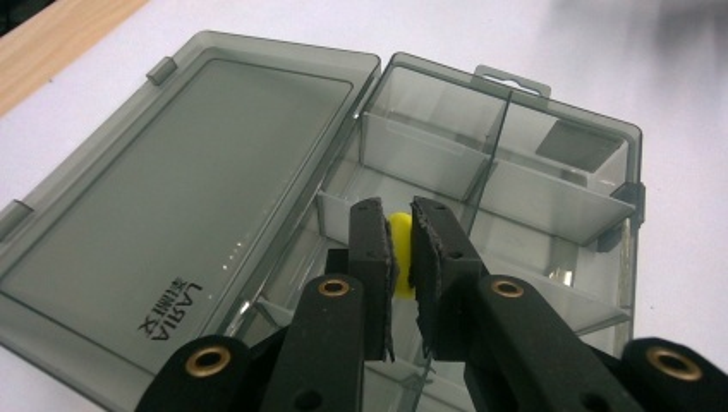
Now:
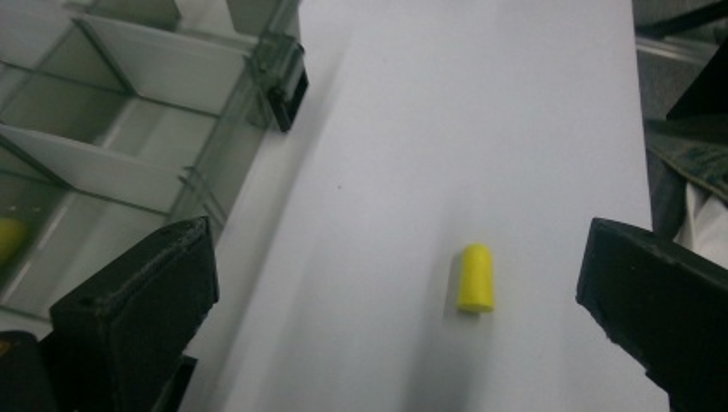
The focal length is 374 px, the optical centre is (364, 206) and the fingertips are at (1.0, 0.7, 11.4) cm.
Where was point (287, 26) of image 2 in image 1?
[635, 175]
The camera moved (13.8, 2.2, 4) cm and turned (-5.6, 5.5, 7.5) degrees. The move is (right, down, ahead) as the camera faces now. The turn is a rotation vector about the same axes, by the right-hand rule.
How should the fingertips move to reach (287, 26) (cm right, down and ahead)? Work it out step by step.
In image 1: (635, 175)
Lens distortion: small
Corrected for the turn = (635, 175) rotated by (5.6, -5.5, -7.5) degrees = (579, 109)
Disparity in x = 579 - 287 = 292 px
Pixels from centre = 579 - 364 = 215 px
Depth = (focal length · move right - pixels from centre · move ahead) / disparity = (374 · 13.8 - 215 · 4) / 292 = (5161.2 - 860) / 292 = 4301.2 / 292 = 14.7 cm
Right of the camera = (x - centre x) · depth / focal length = (287 - 364) · 14.7 / 374 = -3.0 cm
Down from the camera = (y - centre y) · depth / focal length = (26 - 206) · 14.7 / 374 = -7.1 cm
From the fingertips = (right, down, depth) - fingertips = (-3.0, -7.1, 14.7) - (1.0, 0.7, 11.4) = (-4.0, -7.8, 3.3) cm
Would the fingertips close on that exact spot? no
